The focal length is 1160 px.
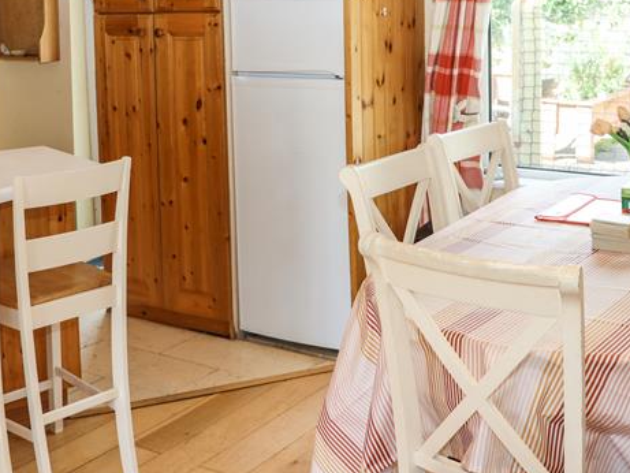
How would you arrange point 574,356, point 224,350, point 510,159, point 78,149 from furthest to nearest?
point 78,149 > point 224,350 > point 510,159 > point 574,356

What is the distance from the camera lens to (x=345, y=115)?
4.45 metres

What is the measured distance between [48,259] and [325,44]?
164 centimetres

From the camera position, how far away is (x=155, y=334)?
4957mm

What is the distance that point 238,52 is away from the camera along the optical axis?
4670 mm

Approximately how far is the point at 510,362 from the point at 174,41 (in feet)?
9.64

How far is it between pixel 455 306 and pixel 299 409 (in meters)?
1.70

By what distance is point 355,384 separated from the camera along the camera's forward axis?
2756 millimetres

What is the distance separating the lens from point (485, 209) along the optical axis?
349 centimetres

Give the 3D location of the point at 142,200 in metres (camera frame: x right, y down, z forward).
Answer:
(-0.75, -0.16, 5.03)

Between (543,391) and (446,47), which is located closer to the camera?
(543,391)

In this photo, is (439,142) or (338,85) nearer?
(439,142)

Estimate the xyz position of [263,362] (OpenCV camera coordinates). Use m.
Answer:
(-0.21, 0.50, 4.60)

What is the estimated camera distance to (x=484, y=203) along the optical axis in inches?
154

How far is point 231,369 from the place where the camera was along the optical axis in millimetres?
4519

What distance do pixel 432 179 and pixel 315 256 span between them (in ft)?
3.84

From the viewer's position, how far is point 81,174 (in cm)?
324

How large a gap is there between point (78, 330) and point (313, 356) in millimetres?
1055

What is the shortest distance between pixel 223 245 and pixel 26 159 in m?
1.22

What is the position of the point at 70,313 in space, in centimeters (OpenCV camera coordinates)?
(-71, 23, 338)

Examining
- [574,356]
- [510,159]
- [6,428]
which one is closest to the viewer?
[574,356]

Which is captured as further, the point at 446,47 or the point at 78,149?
the point at 78,149

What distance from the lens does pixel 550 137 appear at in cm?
500
